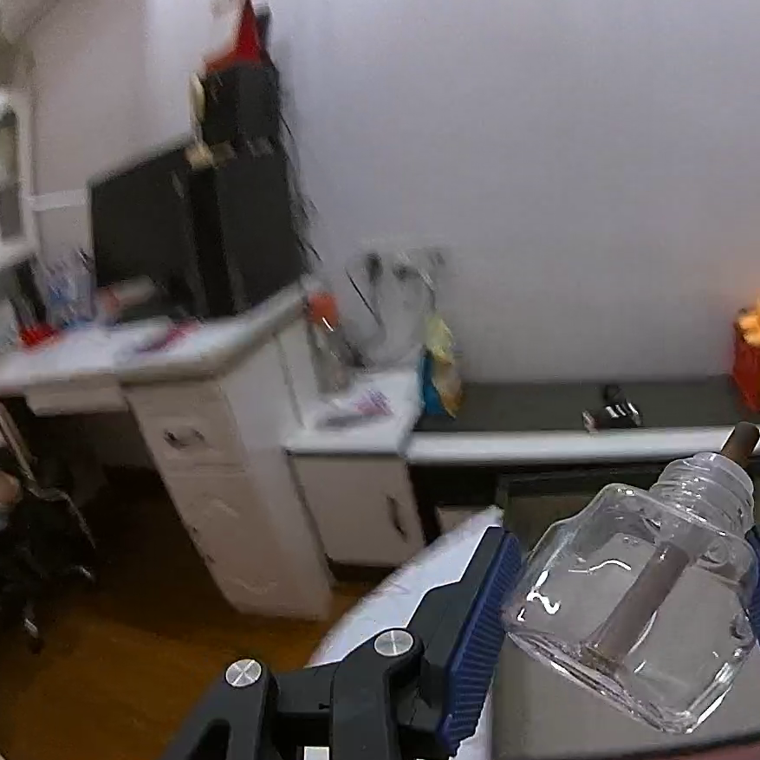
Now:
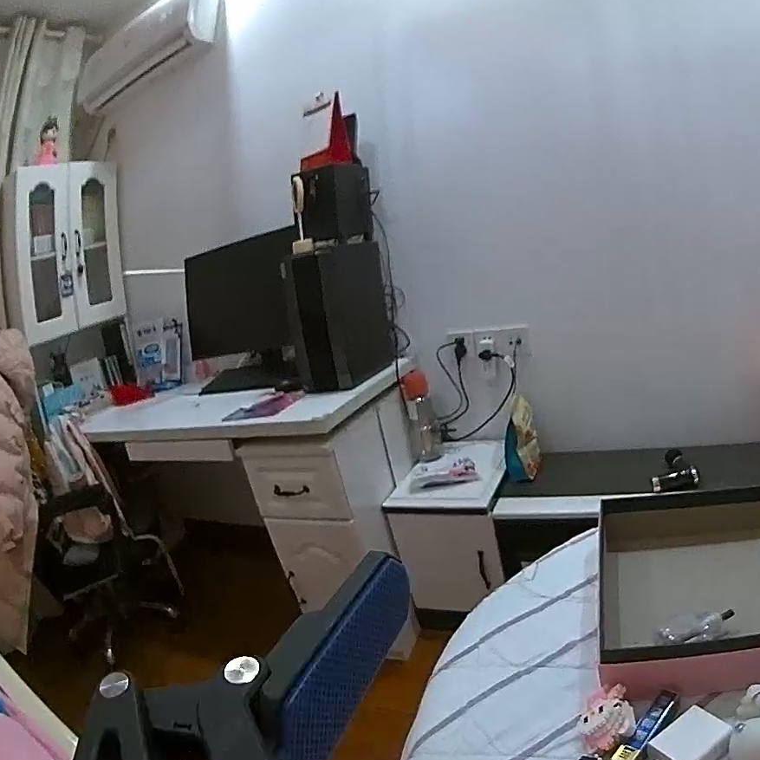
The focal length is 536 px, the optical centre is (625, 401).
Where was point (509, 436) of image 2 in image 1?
[426, 366]
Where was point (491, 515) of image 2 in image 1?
[405, 458]
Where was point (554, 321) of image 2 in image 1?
[480, 235]
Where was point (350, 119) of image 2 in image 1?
[263, 15]
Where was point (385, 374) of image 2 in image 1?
[288, 299]
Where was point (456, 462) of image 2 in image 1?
[367, 397]
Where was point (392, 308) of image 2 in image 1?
[301, 221]
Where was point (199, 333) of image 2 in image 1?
[105, 264]
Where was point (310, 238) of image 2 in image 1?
[209, 150]
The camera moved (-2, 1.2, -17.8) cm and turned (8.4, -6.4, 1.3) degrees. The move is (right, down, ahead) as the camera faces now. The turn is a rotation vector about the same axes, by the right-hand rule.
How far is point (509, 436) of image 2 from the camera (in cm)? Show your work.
Match in image 1: (426, 366)
Lens distortion: too large to triangulate
Depth by eye ≈ 139.2 cm
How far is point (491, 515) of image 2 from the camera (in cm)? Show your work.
Match in image 1: (405, 458)
Lens distortion: too large to triangulate
Depth by eye ≈ 127.2 cm
